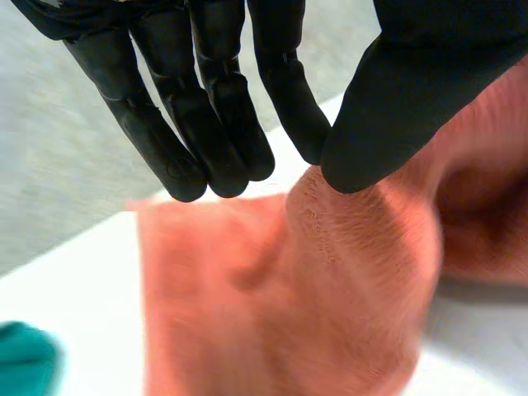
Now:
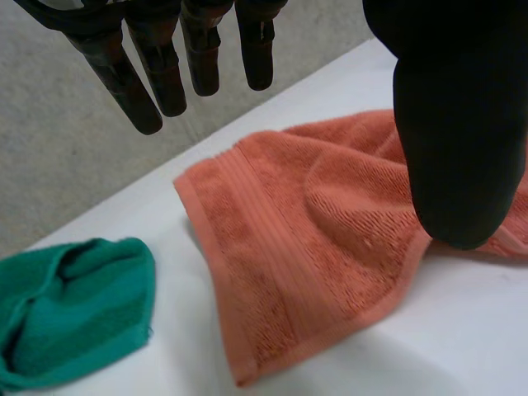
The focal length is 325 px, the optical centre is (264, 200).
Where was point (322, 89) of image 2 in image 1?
hidden
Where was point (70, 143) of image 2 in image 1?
[24, 183]
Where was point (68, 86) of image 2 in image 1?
[26, 119]
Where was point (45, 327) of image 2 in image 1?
out of view
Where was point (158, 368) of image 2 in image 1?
out of view
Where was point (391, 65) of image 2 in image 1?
hidden
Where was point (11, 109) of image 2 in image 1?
out of view
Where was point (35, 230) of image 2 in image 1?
out of view
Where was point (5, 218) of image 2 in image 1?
out of view
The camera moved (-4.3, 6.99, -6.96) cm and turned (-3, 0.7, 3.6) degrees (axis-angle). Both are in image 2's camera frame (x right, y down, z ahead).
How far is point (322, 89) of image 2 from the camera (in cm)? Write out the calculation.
In image 1: hidden, so can't triangulate
Estimated depth: about 63.3 cm
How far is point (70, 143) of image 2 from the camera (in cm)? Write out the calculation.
In image 1: (24, 183)
Lens distortion: small
With the camera's turn undone = (24, 183) rotated by (3, -0.7, -3.6) degrees = (16, 181)
Shift in x = 16 - 70 = -54 px
Pixels from centre = 16 - 264 = -248 px
Depth = (focal length * move right - pixels from centre * move ahead) / shift = (325 * (-4.3) - (-248) * (-6.96)) / (-54) = (-1397.5 - 1726.08) / (-54) = -3123.58 / (-54) = 57.8 cm
